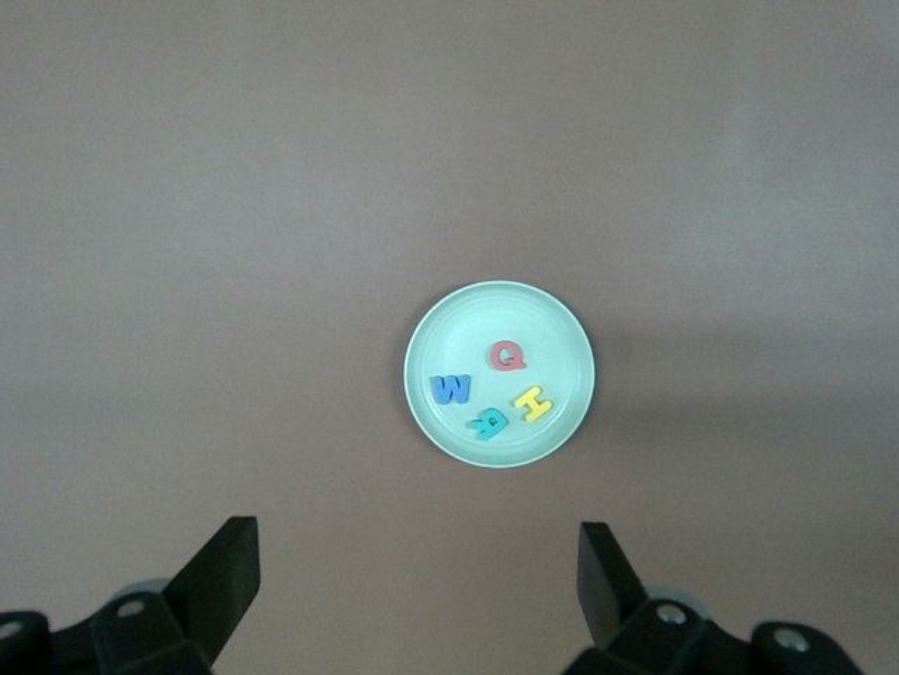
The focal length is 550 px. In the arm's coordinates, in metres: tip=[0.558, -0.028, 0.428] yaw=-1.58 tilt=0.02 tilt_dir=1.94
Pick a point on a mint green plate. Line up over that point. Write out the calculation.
Mint green plate: pixel (454, 341)
Where the gripper would land: (453, 362)
Gap right in the image ≈ 0.002 m
Gap up in the image ≈ 0.023 m
Image right, in the arm's axes = (cos(yaw), sin(yaw)) = (cos(-1.58), sin(-1.58)) = (-0.009, -1.000)
Image up, in the arm's axes = (-sin(yaw), cos(yaw)) = (1.000, -0.009)
Move = gap right · image right + gap up · image up = 0.002 · (-0.009, -1.000) + 0.023 · (1.000, -0.009) = (0.023, -0.002) m
Goal = tip + move = (0.558, -0.028) + (0.023, -0.002) = (0.581, -0.030) m
Length of the move = √(0.023² + (-0.002)²) = 0.023 m
Lined up before the move (within 0.02 m)? 0.023 ≥ 0.02, so no
